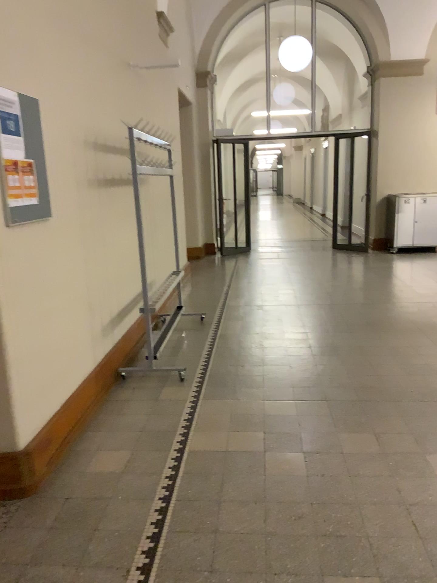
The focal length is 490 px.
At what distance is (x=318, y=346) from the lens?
4.03 m

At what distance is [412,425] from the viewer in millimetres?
2713

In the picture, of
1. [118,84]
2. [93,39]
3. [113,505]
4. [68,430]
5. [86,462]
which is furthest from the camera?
[118,84]

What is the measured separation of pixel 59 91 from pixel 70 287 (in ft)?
3.60

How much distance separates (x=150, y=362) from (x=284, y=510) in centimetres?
185

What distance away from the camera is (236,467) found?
2408 millimetres

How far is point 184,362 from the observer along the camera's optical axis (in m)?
3.81

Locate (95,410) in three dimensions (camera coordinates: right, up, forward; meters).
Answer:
(-0.77, -0.79, 3.07)

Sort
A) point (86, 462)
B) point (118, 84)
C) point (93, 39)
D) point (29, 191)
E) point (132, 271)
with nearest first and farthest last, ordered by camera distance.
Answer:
point (29, 191) → point (86, 462) → point (93, 39) → point (118, 84) → point (132, 271)

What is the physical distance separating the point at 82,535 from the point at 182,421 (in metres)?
0.99

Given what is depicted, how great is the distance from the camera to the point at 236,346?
4129 millimetres

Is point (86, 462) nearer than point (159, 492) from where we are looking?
No

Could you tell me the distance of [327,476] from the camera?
2301mm

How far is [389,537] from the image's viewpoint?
6.25 feet

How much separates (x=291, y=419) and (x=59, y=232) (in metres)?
1.71

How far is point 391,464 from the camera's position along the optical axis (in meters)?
2.37

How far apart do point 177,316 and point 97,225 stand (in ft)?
6.02

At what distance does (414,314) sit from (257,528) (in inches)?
133

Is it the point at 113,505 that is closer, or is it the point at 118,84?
the point at 113,505

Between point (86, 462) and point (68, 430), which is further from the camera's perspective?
point (68, 430)

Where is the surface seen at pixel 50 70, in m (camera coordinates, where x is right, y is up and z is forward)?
(-0.89, 1.14, 2.59)

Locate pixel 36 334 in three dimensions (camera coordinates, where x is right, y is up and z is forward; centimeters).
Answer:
(-89, -25, 239)

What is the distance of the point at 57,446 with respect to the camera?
98.7 inches
